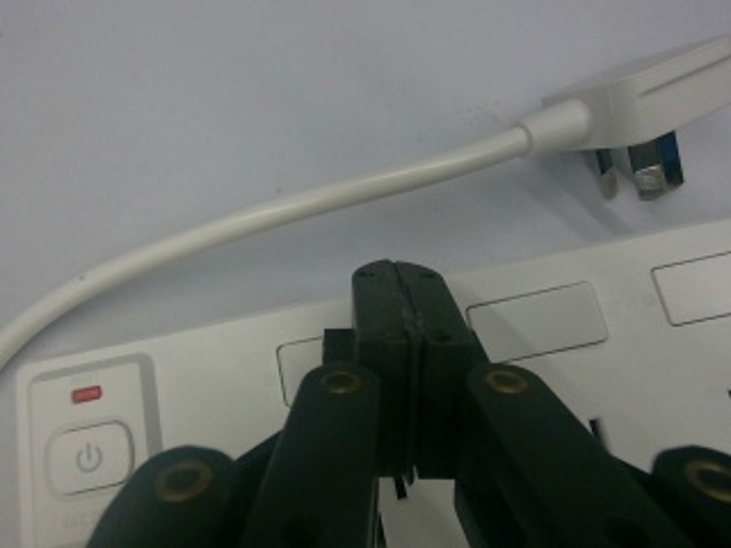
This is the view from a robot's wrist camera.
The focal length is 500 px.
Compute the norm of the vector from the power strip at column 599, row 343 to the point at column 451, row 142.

Close to 74 millimeters.

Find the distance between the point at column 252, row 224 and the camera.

Roughly 120 millimeters.

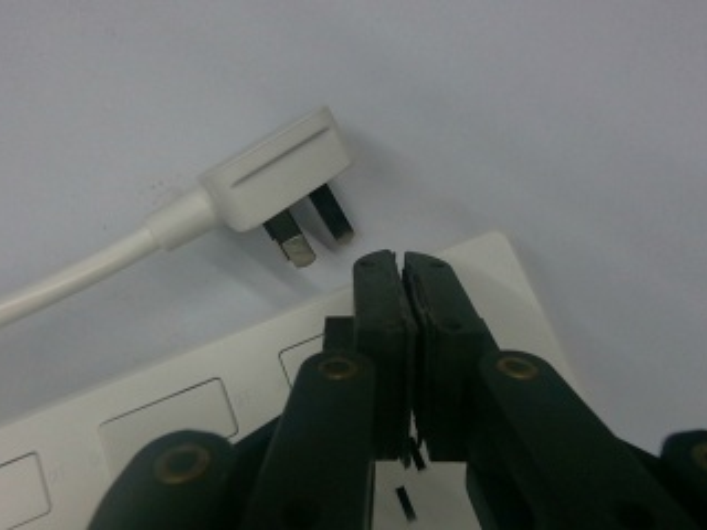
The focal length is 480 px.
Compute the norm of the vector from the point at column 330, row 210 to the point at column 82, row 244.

Close to 76 millimeters.

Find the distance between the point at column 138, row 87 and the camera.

Roughly 155 millimeters.

